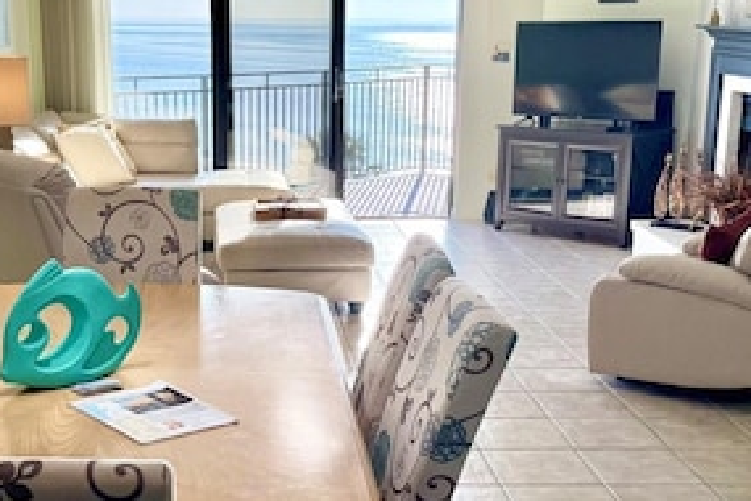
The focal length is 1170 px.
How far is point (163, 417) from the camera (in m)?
2.184
